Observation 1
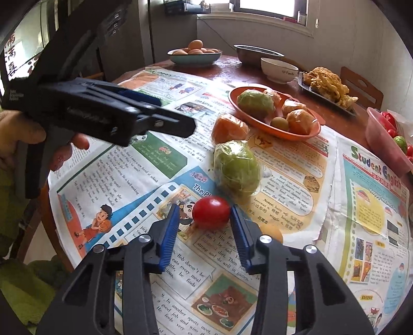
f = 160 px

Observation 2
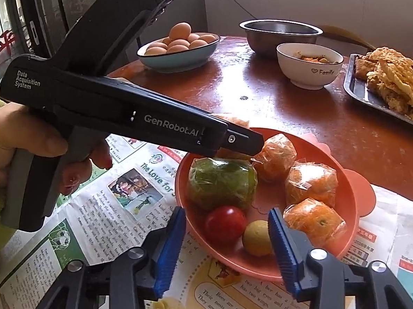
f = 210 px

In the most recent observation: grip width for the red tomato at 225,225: 3 cm
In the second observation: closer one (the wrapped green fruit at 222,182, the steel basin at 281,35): the wrapped green fruit
